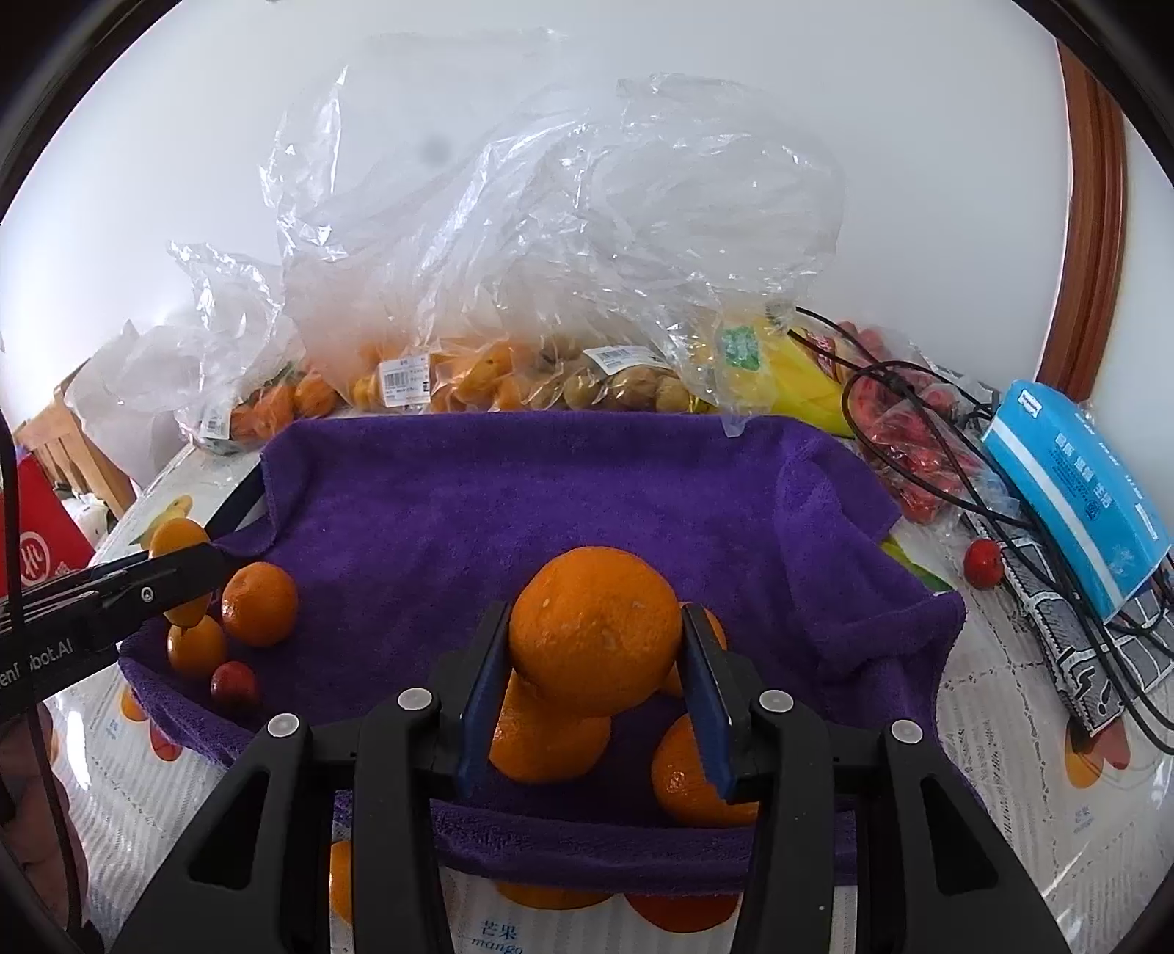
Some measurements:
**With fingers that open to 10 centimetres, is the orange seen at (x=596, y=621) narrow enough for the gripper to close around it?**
yes

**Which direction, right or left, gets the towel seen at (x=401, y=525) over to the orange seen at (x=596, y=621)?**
right

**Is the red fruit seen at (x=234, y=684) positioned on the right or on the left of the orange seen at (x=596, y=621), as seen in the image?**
left

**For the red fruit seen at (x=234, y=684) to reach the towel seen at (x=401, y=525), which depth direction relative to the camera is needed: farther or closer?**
farther

